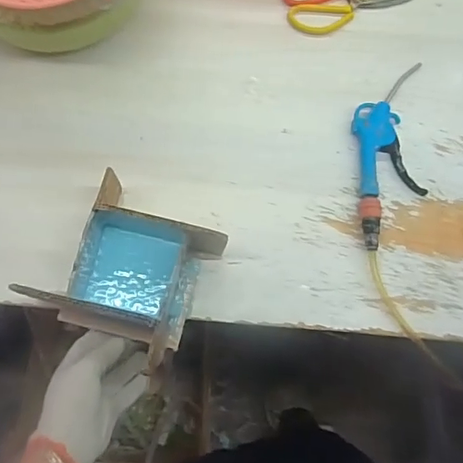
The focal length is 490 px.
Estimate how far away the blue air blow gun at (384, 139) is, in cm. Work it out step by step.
Opposite edges: (420, 64), (370, 251)
Actual size ≈ 25.5 cm
Size in the image = √((420 - 370)² + (251 - 64)²) = 194 px
Distance = focal length · actual size / size in the image = 490 · 25.5 / 194 = 64.4 cm
